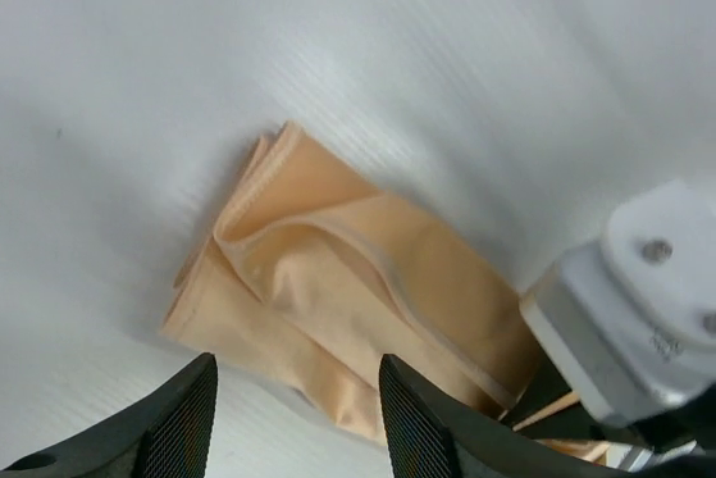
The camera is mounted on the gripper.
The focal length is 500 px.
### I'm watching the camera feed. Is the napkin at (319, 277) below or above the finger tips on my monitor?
above

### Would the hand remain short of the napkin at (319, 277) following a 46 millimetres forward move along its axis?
yes

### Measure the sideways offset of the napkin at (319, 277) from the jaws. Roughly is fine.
9 millimetres to the right

